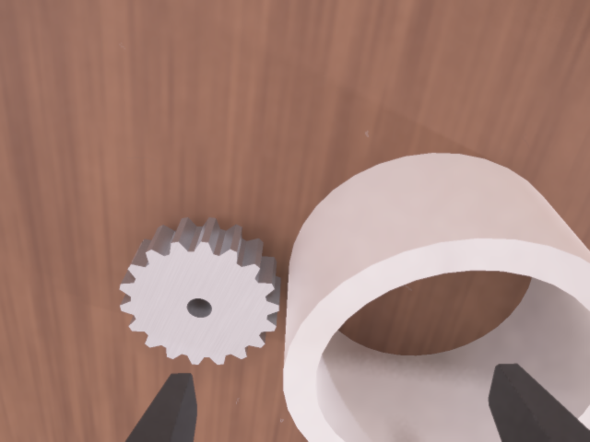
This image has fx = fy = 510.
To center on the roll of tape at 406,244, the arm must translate right.
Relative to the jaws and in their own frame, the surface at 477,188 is 39 mm right, 25 mm up and 44 mm forward.
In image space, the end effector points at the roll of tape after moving up.
